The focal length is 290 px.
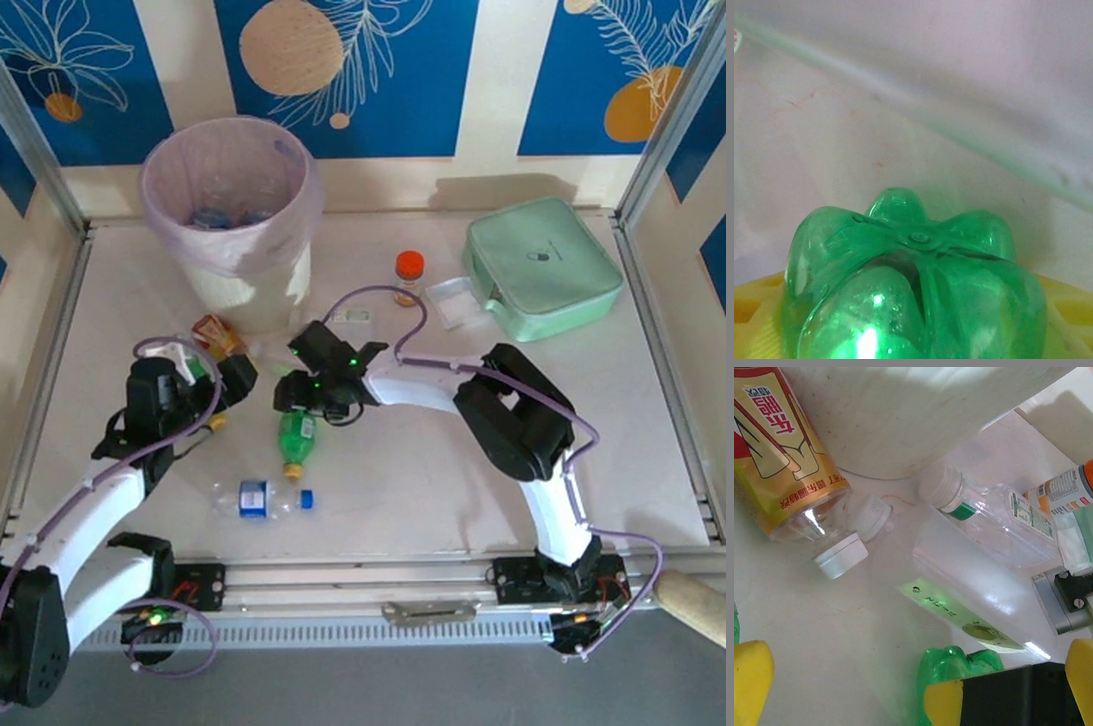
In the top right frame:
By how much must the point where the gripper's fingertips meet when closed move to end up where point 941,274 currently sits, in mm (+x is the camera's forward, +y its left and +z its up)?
(-32, -8, 14)

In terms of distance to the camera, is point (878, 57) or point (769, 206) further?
point (769, 206)

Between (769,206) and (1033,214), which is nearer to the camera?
(1033,214)

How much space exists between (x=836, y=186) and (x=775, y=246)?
0.062 m

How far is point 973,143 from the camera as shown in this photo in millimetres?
93

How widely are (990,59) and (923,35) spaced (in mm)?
24

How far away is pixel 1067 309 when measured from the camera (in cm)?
7.2

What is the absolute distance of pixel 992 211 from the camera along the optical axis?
0.310ft

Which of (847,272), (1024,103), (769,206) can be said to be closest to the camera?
(847,272)

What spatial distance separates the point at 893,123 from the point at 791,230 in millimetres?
83

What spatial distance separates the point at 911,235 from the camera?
0.248 feet

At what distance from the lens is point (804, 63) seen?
120mm

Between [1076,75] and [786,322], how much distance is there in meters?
0.096

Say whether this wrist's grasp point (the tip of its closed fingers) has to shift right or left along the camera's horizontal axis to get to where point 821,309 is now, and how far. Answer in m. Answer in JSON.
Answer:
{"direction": "left", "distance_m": 0.017}

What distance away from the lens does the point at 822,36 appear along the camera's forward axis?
4.45 inches

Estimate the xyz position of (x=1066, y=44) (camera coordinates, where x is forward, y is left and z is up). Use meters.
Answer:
(0.076, -0.039, 0.035)

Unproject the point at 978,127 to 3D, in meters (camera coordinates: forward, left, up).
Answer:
(0.092, -0.020, 0.016)

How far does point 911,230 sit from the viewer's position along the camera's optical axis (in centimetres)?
7.9

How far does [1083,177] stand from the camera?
8.1cm

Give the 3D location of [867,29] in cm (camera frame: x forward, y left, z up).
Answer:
(10.3, 1.6, 5.3)

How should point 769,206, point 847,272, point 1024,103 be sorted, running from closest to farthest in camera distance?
point 847,272 < point 1024,103 < point 769,206

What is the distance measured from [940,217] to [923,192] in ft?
0.034

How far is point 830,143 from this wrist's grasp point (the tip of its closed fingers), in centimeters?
6.5

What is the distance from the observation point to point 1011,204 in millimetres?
92

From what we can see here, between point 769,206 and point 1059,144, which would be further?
point 769,206

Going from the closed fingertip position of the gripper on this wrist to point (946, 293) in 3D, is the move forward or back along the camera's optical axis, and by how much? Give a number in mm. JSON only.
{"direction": "back", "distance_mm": 35}
